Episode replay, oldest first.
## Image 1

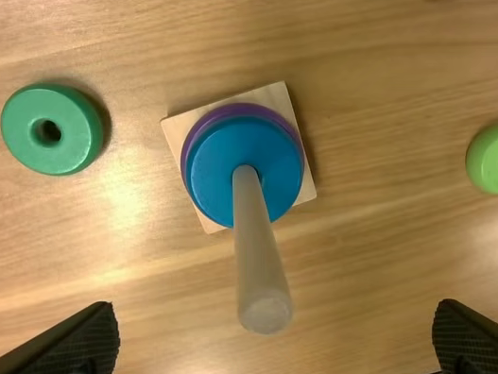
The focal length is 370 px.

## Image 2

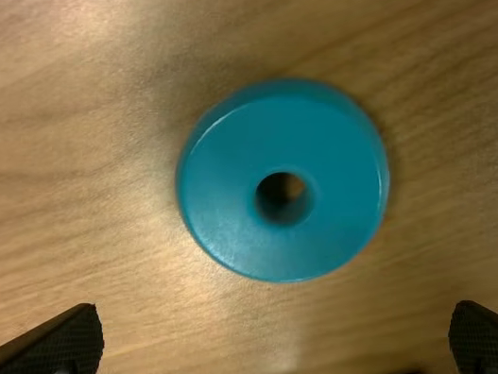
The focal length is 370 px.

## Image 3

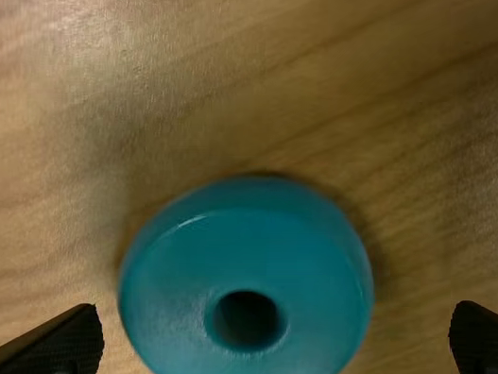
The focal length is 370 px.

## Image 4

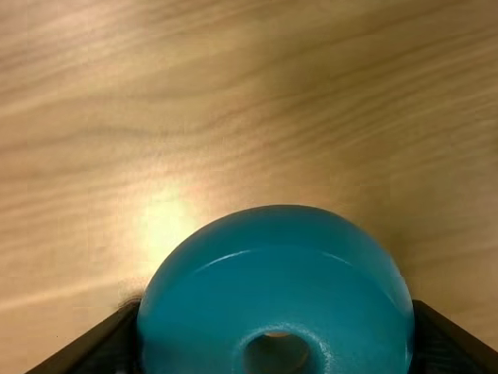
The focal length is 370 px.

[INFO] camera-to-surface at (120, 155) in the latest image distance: 8.1 in.
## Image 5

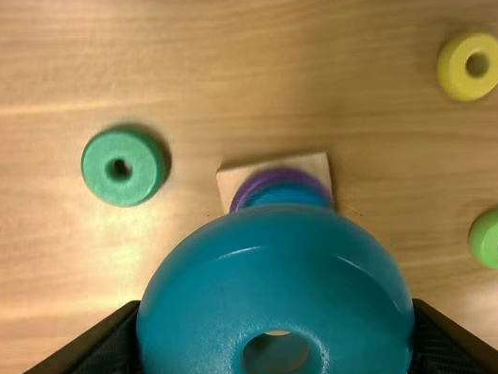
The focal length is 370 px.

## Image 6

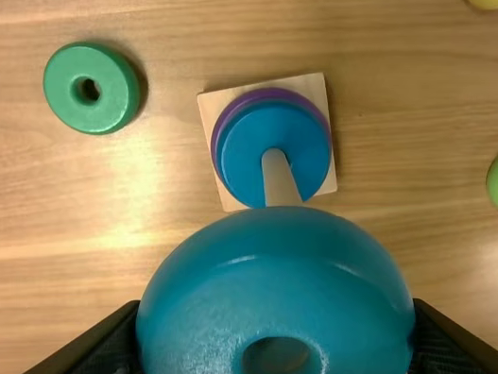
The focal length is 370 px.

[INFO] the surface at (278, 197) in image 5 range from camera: 9.3 in.
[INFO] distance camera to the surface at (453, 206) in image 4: 8.2 in.
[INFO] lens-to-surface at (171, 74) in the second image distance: 4.4 in.
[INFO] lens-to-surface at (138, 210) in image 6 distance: 11.4 in.
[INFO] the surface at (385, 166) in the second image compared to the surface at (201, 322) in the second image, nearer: The surface at (385, 166) in the second image.
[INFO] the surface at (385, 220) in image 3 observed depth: 3.7 in.
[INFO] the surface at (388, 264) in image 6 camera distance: 3.0 in.
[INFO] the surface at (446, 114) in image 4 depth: 7.7 in.
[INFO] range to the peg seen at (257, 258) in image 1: 4.1 in.
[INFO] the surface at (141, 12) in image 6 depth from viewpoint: 9.6 in.
